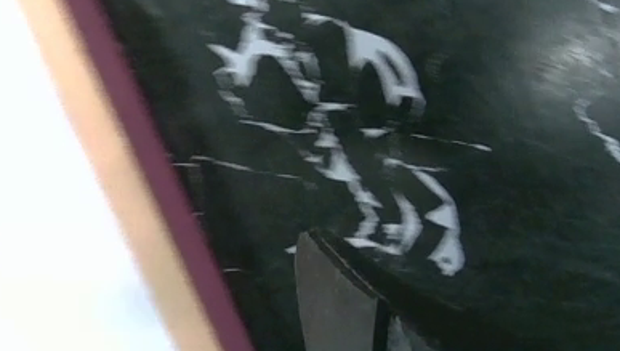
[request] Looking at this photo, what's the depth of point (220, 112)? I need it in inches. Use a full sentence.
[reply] The z-distance from the camera to point (220, 112) is 8.4 in.
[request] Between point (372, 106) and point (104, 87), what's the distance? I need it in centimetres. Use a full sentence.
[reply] As the crow flies, point (372, 106) to point (104, 87) is 7.8 cm.
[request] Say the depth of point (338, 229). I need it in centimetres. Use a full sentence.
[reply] From the lens, point (338, 229) is about 22.2 cm away.
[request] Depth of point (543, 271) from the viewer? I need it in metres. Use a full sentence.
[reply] Relative to the camera, point (543, 271) sits at a depth of 0.213 m.
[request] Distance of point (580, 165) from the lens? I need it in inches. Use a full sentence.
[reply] Relative to the camera, point (580, 165) sits at a depth of 7.9 in.
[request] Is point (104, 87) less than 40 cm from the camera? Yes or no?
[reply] Yes.
